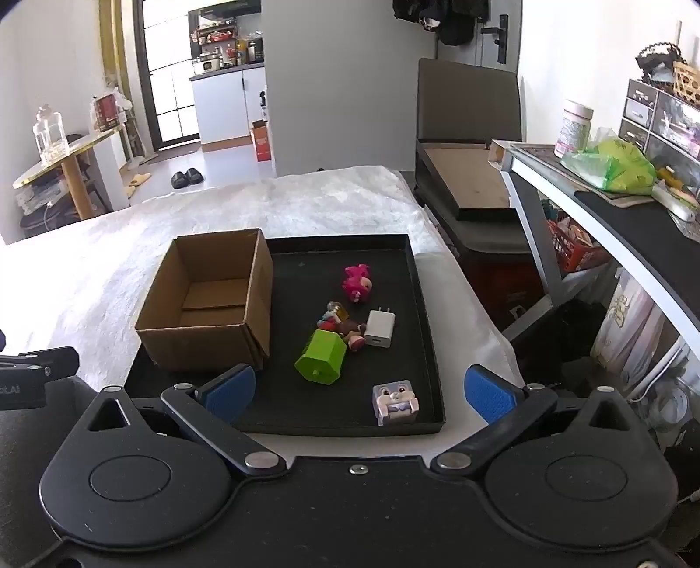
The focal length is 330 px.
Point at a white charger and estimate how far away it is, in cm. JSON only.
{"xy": [379, 329], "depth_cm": 43.5}
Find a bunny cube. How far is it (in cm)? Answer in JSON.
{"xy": [396, 401], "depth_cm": 33.6}
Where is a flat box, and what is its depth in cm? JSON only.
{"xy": [469, 184], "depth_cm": 79.2}
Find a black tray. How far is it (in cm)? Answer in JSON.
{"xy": [430, 345], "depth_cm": 40.6}
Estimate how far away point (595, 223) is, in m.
0.270
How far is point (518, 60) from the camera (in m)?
0.824
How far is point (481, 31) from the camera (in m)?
0.928
